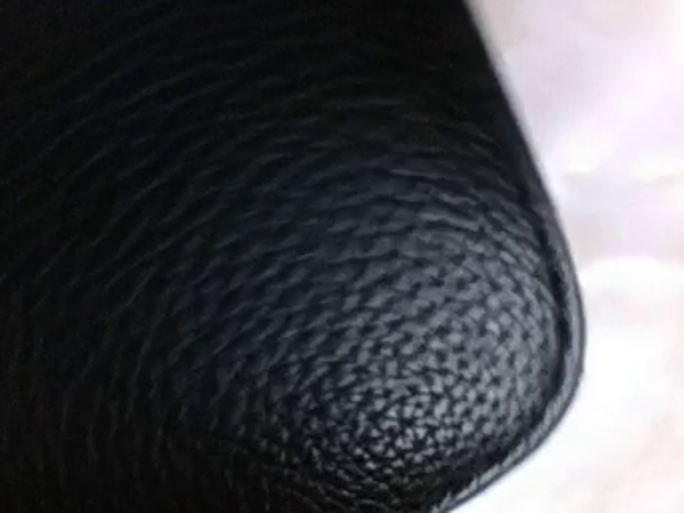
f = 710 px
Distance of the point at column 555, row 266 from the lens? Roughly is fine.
98 mm from the camera.
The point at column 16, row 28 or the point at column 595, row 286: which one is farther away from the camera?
The point at column 595, row 286 lies farther out.
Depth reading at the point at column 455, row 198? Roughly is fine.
Looks like 93 mm.
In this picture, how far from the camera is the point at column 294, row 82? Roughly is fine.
Around 88 mm.
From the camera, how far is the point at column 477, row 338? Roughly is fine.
95 mm from the camera.
